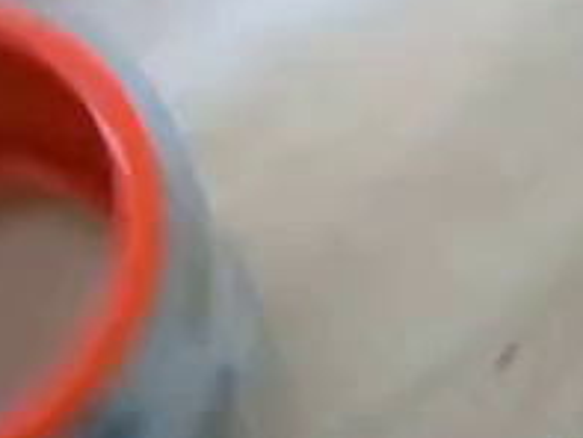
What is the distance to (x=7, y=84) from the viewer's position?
17.2 centimetres

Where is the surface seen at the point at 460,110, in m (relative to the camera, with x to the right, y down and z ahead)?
(0.037, -0.023, 0.209)

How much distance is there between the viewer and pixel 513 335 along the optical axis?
0.600 feet

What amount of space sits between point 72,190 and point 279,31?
0.198 feet

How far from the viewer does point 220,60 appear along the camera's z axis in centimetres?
22.6

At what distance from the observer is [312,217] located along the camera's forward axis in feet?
0.67

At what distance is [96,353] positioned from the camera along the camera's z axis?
13.6 centimetres

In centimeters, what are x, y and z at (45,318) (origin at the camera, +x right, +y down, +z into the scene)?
(-4.5, 2.0, 19.6)

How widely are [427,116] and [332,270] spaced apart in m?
0.04

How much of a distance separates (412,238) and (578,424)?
51 mm

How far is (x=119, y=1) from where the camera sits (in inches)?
9.41

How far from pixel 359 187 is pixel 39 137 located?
0.06 m

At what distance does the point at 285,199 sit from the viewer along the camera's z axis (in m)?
0.21

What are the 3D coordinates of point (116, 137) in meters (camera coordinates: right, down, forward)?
(-0.024, -0.011, 0.149)

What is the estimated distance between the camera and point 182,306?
14.9 centimetres

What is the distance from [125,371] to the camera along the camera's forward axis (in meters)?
0.14
